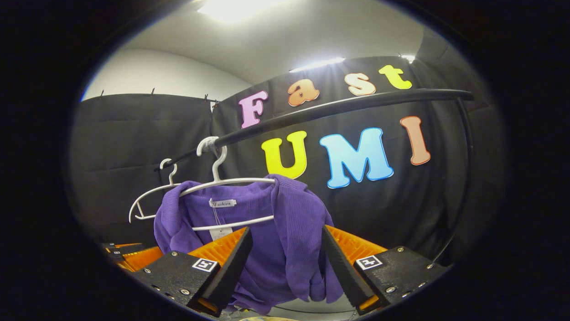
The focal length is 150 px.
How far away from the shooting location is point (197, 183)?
0.249m

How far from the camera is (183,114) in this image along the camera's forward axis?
955 mm

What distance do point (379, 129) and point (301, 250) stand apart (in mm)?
764

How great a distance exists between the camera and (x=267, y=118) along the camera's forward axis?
37.64 inches

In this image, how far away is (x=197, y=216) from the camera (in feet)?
0.780

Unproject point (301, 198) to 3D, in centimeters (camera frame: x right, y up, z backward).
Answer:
(3.0, -8.0, -25.9)

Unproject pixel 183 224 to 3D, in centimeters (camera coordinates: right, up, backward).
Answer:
(-19.2, -13.7, -20.2)

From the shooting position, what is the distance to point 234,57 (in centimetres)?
153.5

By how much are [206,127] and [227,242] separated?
4.165 ft

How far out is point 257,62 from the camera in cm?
177.5

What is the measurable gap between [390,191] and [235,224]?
777 millimetres

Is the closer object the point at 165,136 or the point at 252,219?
the point at 252,219

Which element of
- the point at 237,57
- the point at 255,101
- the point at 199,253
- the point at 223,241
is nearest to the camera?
the point at 199,253

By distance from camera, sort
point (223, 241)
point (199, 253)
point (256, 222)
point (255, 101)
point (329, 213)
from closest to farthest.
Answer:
point (199, 253)
point (223, 241)
point (256, 222)
point (329, 213)
point (255, 101)

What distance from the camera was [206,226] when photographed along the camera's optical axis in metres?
0.241

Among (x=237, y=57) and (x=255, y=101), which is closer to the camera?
(x=255, y=101)

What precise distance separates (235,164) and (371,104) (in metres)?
1.059

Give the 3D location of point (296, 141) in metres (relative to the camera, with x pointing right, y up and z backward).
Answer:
(0.067, 0.127, -0.872)

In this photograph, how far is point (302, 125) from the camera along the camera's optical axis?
860 mm

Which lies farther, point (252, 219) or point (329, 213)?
point (329, 213)

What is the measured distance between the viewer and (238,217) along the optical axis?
262 millimetres

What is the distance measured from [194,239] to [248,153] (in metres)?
0.856

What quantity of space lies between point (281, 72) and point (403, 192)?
101.73 inches
